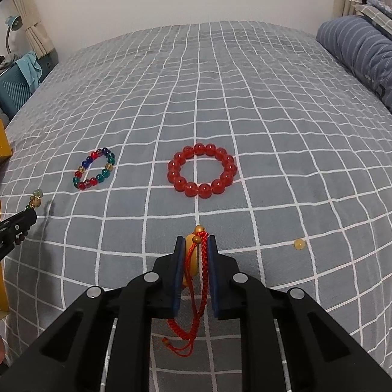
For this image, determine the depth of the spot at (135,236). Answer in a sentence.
Relative to the camera, the spot at (135,236) sits at a depth of 0.165 m.
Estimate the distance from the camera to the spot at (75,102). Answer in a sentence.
The estimated depth of the spot at (75,102) from the camera is 0.384 m.
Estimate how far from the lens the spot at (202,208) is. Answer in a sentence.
The spot at (202,208) has a depth from the camera of 0.174 m.
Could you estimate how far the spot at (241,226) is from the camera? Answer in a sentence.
The estimated depth of the spot at (241,226) from the camera is 0.159 m.
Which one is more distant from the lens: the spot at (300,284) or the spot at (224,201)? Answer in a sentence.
Of the spot at (300,284) and the spot at (224,201), the one farther from the camera is the spot at (224,201).
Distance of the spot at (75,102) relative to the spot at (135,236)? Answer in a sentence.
The spot at (135,236) and the spot at (75,102) are 0.459 m apart.
